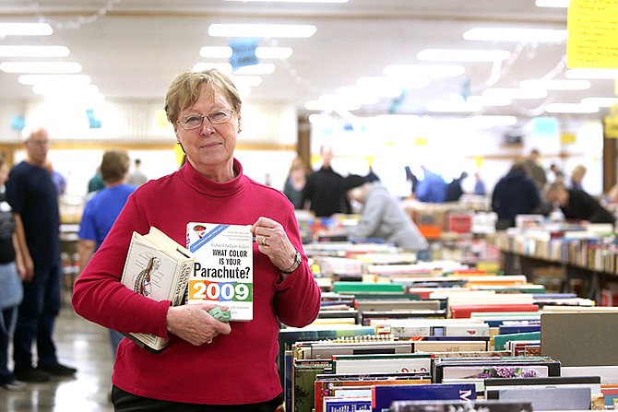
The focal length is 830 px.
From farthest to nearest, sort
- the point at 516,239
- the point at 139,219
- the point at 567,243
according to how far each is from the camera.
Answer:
the point at 516,239
the point at 567,243
the point at 139,219

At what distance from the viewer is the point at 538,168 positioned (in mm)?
15211

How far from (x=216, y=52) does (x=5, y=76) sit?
4951 mm

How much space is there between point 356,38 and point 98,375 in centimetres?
635

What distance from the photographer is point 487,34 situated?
10.9m

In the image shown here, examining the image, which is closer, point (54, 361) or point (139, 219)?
point (139, 219)

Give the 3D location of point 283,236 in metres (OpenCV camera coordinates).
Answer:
(-0.07, 0.08, 2.20)

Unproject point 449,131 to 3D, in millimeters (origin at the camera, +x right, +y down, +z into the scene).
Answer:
(4621, -2455, 27234)

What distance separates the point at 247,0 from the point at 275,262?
23.7 feet

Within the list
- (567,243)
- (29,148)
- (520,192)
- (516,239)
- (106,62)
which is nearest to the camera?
(29,148)

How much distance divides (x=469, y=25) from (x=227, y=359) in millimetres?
8734

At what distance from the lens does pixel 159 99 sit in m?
19.3

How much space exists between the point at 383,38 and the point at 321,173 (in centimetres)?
224

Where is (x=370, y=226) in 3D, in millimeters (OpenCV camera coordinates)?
(543, 180, 7340)

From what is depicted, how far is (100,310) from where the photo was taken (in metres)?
2.13

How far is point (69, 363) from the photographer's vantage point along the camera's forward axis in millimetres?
6965

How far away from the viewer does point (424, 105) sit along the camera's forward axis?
2062cm

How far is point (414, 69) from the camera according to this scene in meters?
14.2

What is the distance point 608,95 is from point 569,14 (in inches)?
627

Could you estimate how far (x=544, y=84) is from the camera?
1609 cm

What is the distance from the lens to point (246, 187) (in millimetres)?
2342

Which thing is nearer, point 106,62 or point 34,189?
point 34,189
